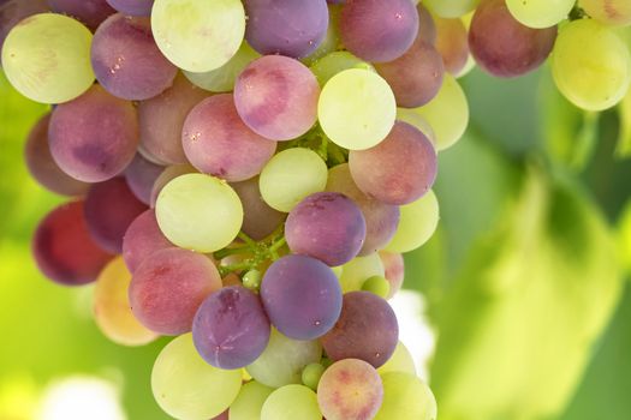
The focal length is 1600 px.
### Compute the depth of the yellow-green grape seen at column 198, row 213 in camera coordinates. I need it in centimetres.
27.8 cm

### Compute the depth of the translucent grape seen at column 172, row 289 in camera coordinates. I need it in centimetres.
27.8 cm

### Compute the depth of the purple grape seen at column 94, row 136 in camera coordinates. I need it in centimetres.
30.0 cm

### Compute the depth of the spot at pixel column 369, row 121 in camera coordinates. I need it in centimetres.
27.1 cm

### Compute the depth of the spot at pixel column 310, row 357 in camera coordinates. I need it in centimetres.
28.1 cm

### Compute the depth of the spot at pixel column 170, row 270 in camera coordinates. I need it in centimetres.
27.8 cm

